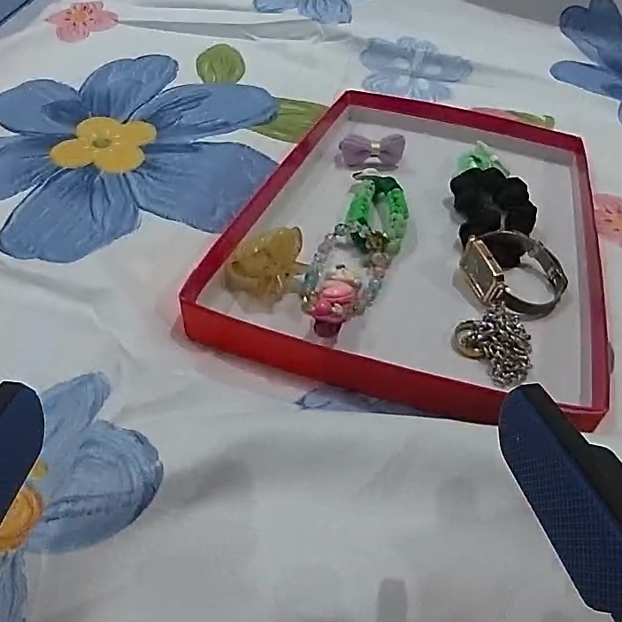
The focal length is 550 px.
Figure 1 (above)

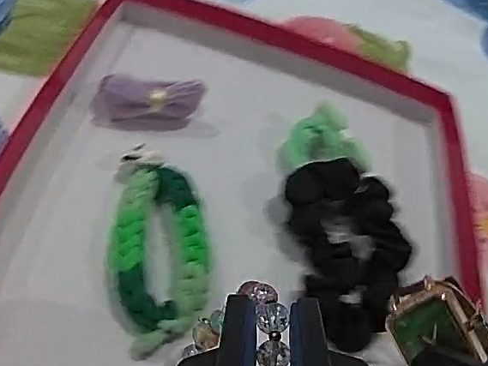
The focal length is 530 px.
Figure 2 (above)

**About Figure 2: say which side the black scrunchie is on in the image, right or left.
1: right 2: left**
1

